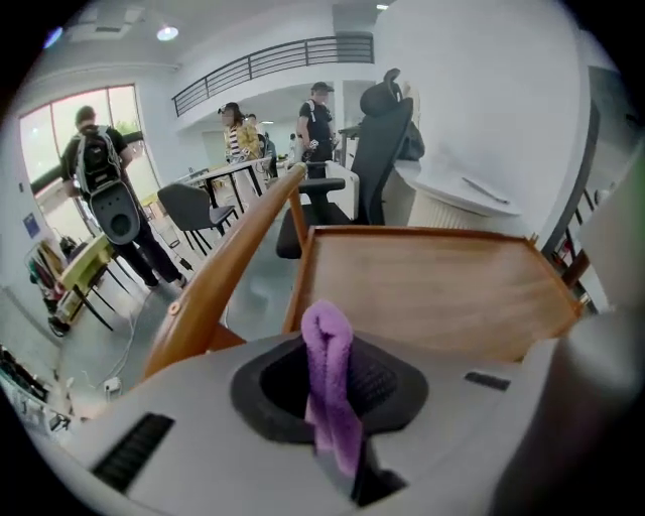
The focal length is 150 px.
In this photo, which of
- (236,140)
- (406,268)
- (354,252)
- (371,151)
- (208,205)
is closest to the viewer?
(406,268)

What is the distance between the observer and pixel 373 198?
1.886 ft

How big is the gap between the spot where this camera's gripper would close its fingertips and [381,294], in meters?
0.115

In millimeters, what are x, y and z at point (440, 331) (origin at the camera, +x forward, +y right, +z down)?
(151, 147, 94)

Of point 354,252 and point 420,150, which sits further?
point 420,150

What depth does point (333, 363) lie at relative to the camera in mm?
83

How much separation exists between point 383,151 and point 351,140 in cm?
72.9

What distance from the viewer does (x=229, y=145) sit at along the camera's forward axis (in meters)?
1.398

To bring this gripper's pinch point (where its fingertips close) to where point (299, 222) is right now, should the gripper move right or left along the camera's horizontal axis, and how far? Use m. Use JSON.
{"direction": "left", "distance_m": 0.049}

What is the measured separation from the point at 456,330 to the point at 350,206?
73.3 cm

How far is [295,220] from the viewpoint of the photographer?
0.865 ft

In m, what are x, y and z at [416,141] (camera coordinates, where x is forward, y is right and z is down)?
(0.632, 0.509, -0.626)

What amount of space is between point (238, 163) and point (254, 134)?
1.360 ft

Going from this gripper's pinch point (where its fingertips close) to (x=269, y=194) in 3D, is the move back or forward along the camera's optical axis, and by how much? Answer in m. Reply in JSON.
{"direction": "forward", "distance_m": 0.057}

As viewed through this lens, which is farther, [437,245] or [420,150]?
[420,150]

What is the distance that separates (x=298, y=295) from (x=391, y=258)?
162 mm

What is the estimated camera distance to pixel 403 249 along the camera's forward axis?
0.255 meters

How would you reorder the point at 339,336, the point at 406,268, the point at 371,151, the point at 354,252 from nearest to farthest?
the point at 339,336
the point at 406,268
the point at 354,252
the point at 371,151

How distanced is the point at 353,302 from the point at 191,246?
209.1 cm

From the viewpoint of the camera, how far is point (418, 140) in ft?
2.154

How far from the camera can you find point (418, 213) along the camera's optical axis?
0.443m

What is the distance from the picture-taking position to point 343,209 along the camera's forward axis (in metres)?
0.881

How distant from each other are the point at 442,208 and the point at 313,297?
1.363 feet

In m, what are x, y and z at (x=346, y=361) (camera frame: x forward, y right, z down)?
(0.085, 0.015, 0.067)

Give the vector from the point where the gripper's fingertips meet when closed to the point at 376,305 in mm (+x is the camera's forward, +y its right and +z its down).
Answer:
(80, 62, 12)

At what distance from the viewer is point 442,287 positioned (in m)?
0.190

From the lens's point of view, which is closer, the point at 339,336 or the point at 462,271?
the point at 339,336
